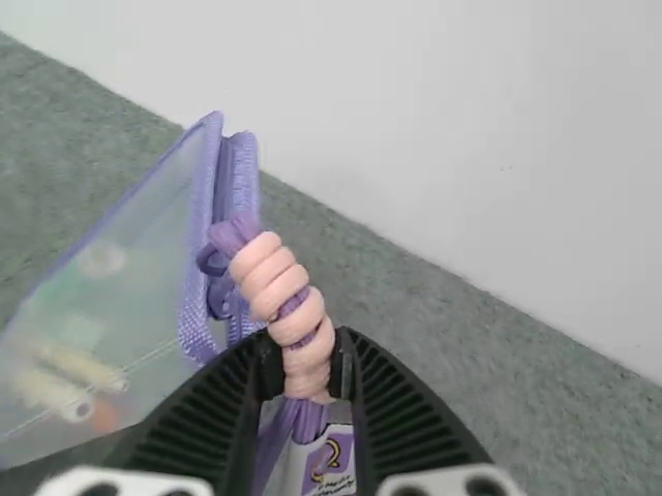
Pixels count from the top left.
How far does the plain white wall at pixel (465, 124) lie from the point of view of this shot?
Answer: ~392 mm
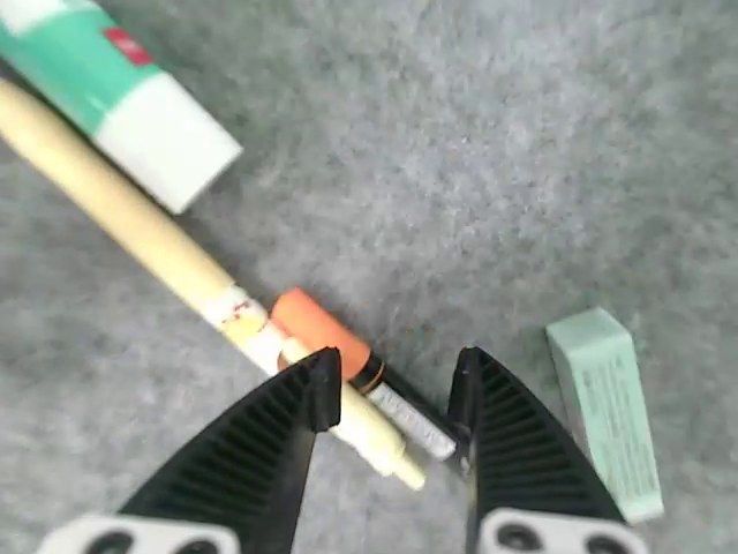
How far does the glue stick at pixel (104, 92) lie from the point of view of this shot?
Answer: ~105 mm
